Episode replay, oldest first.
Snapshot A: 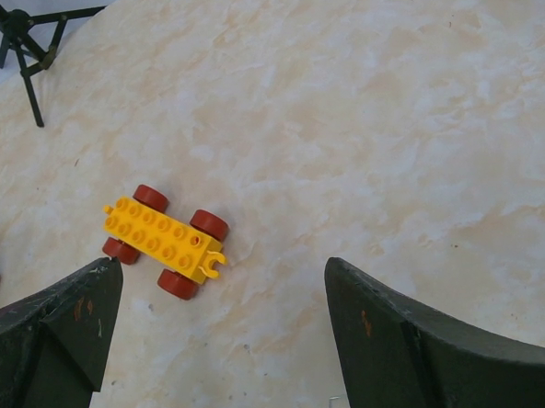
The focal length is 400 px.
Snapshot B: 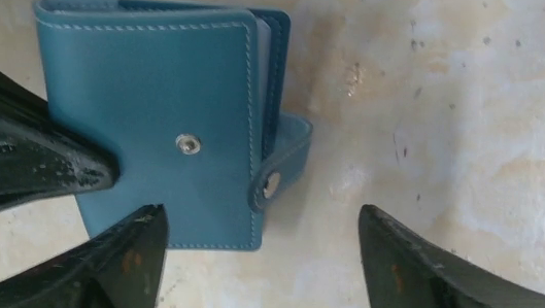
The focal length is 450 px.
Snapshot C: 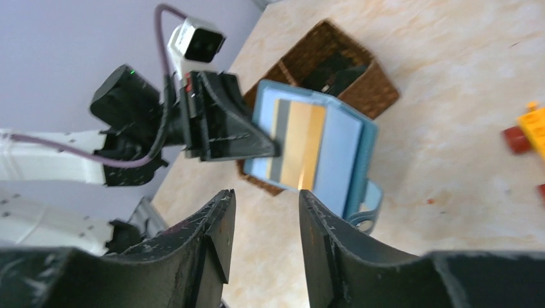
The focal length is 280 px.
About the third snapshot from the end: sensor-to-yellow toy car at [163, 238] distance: 28.0 cm
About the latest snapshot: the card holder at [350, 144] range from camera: 20.8 cm
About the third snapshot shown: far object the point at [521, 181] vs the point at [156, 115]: the point at [156, 115]
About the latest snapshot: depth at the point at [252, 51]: 78.8 cm
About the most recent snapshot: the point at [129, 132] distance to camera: 33.7 cm
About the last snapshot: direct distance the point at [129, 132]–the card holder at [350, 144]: 26.7 cm
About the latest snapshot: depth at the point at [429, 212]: 30.8 cm
